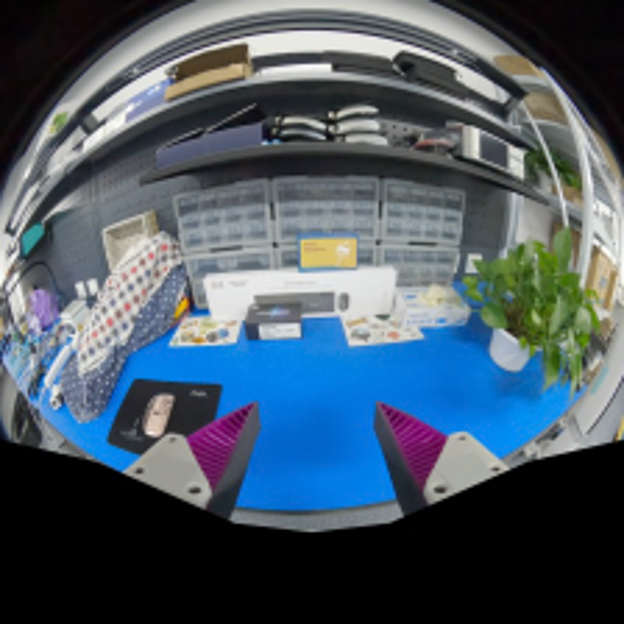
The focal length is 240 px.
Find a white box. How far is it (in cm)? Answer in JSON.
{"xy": [360, 291], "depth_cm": 66.5}
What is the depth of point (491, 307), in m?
0.432
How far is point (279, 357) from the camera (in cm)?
56.6
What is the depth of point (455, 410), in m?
0.394
